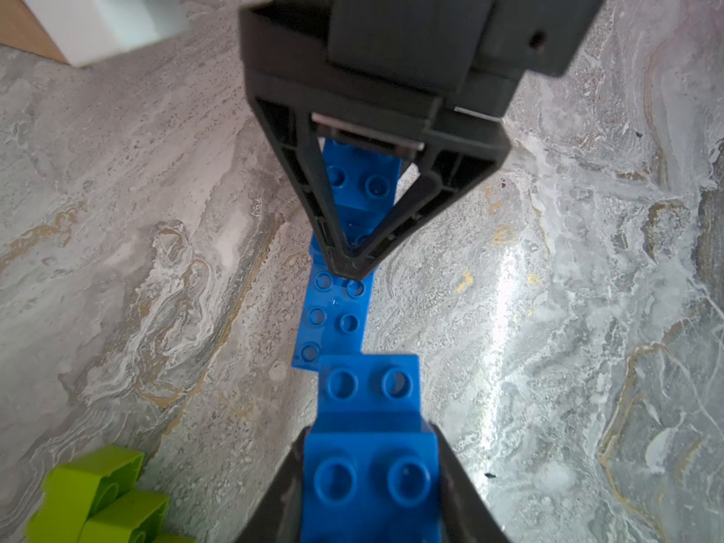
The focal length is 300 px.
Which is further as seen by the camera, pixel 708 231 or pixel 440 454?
pixel 708 231

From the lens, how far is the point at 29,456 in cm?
16.4

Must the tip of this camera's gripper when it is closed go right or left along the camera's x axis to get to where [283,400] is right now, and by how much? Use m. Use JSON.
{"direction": "left", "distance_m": 0.048}

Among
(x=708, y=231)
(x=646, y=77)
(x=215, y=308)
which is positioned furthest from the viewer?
(x=646, y=77)

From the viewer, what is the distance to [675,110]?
0.783 ft

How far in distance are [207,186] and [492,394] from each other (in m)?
0.217

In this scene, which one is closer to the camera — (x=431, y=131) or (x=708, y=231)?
(x=431, y=131)

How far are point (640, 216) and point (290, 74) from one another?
0.268 metres

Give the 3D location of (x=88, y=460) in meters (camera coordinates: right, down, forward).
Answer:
(-0.126, 0.082, 0.146)

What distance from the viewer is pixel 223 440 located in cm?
17.1

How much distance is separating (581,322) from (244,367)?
0.215 meters

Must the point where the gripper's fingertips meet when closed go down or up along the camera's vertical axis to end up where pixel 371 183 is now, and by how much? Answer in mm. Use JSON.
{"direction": "up", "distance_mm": 81}

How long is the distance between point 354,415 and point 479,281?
0.142 metres

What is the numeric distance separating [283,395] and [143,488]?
0.080 m

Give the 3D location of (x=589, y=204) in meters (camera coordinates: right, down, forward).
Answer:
(0.166, -0.046, 0.216)

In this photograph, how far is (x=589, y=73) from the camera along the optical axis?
9.47 inches

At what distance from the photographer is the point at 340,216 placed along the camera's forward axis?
0.128 meters

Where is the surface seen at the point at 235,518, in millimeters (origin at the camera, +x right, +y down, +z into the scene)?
(-66, 121, 164)

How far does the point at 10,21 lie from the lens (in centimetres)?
18.6

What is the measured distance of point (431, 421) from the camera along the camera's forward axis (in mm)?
180

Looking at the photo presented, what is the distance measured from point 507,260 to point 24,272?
294 mm

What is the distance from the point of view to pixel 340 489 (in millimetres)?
68

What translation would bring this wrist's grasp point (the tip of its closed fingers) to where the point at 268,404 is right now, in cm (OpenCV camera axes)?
(-5.6, 2.2, 8.0)

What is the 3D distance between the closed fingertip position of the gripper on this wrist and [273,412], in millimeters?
98

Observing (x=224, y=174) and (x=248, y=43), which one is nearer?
(x=248, y=43)

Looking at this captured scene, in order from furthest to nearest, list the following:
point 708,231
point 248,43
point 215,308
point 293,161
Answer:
point 708,231, point 215,308, point 293,161, point 248,43

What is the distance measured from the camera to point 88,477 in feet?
0.447
